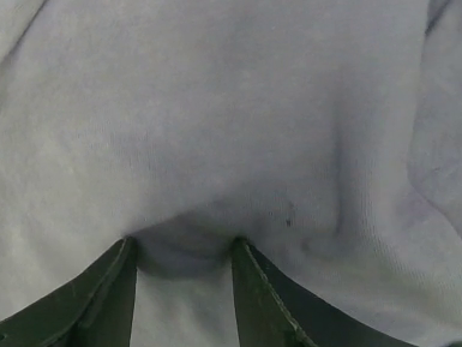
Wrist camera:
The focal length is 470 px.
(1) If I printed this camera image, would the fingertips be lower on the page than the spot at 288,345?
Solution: No.
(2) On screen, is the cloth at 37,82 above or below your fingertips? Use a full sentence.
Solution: In the photo, the cloth at 37,82 is above the fingertips.
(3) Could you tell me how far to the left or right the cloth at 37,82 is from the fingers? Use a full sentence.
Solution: The left/right gap between the gripper fingers and the cloth at 37,82 measures 4.2 cm to the left.
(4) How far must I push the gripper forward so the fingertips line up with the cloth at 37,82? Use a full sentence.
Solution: The forward distance from the fingertips along the tool axis to the cloth at 37,82 is 3.1 cm.
